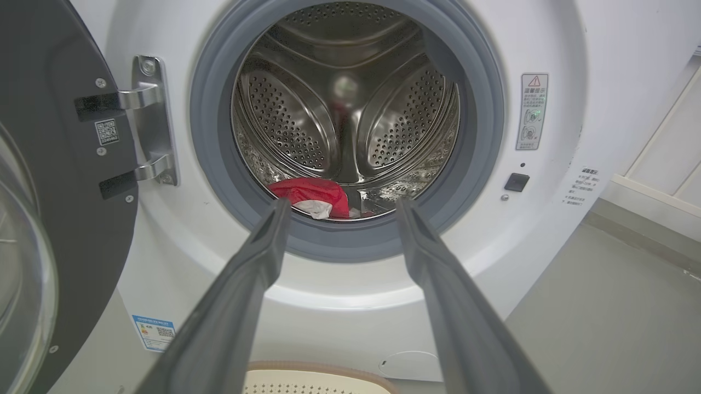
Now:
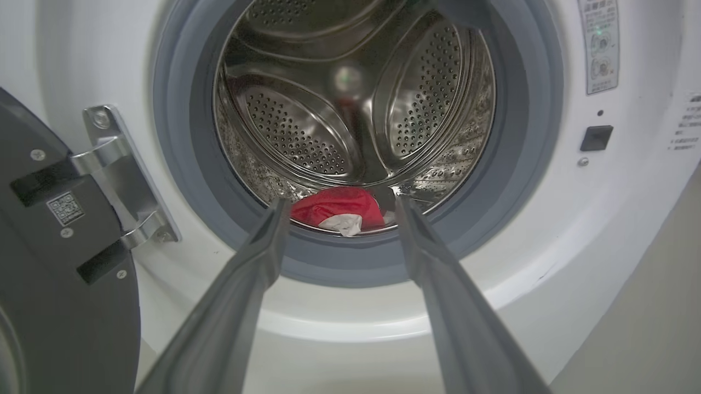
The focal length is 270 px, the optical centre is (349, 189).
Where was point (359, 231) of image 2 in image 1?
[327, 217]
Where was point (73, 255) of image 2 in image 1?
[99, 172]
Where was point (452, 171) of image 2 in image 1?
[413, 188]
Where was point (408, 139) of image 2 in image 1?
[384, 153]
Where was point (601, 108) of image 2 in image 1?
[524, 161]
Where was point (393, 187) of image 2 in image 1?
[361, 191]
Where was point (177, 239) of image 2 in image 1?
[176, 184]
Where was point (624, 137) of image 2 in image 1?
[535, 186]
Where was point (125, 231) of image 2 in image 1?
[138, 164]
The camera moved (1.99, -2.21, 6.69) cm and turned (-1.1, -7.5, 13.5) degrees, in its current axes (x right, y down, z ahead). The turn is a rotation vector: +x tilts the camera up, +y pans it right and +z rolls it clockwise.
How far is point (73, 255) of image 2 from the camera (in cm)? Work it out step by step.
In image 1: (99, 172)
Lens distortion: too large to triangulate
Estimated depth ≈ 19.7 cm
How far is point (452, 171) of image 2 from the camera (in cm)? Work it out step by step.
In image 1: (413, 188)
Lens distortion: small
With the camera's turn undone = (413, 188) rotated by (1.1, 7.5, -13.5) degrees = (449, 163)
Parallax in y = 163 − 171 = -8 px, too small to triangulate
Estimated depth ≈ 56.5 cm
